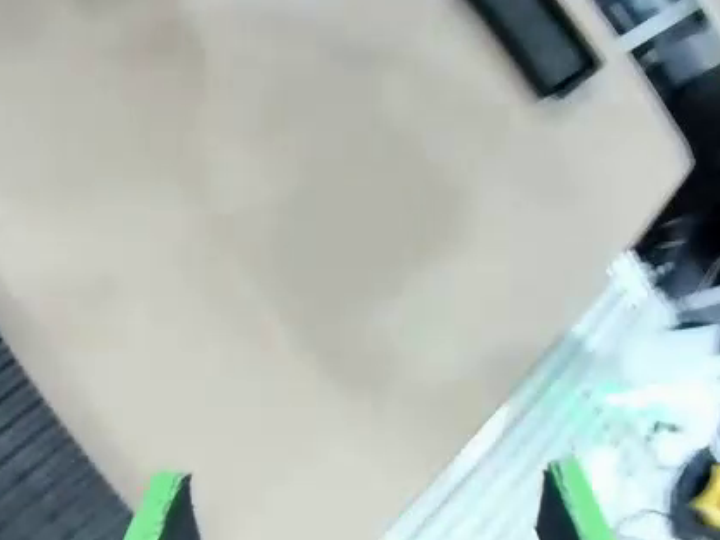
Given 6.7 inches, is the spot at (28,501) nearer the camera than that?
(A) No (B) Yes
(A)
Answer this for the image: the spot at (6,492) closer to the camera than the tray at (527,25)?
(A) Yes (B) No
(A)
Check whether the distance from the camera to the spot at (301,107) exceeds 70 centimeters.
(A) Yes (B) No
(B)
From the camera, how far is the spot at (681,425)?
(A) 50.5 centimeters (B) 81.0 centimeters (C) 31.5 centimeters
(B)
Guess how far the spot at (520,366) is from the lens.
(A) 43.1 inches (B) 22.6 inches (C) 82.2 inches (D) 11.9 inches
(B)
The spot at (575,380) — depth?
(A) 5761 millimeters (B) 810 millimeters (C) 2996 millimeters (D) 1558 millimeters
(B)
